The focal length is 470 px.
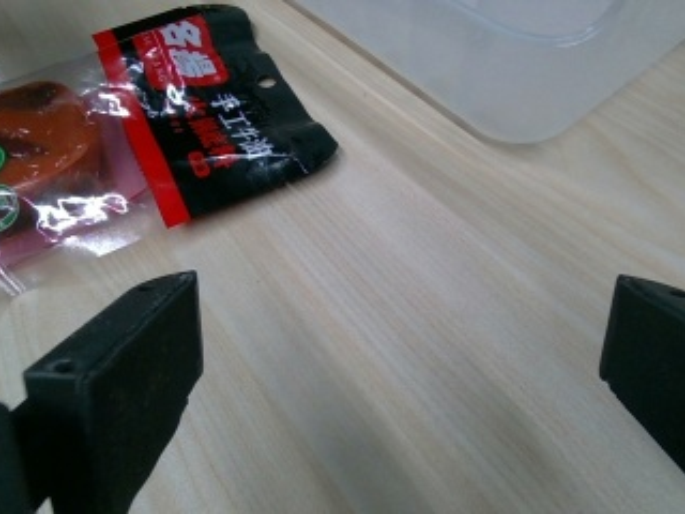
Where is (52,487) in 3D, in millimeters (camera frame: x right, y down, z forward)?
(-37, 29, 60)

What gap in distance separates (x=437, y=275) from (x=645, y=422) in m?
0.076

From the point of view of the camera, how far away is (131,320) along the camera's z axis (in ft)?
0.232

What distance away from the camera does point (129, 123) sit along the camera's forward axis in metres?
0.177

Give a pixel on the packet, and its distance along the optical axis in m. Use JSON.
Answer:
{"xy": [103, 129], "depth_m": 0.176}

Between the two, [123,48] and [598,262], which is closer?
[598,262]

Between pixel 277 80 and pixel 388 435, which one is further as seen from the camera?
pixel 277 80

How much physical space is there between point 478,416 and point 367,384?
3.2 cm

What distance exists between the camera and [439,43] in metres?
0.152

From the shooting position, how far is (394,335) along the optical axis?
0.140 m

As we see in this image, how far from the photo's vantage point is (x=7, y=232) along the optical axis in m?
0.159

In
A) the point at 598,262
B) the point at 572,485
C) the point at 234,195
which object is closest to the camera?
the point at 572,485

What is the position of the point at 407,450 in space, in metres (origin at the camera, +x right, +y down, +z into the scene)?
(0.017, 0.052, 0.123)

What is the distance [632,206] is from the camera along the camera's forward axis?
15.5 centimetres

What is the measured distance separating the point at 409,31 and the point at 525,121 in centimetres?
5.1

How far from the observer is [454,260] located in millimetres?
151

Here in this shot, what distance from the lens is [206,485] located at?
124 mm
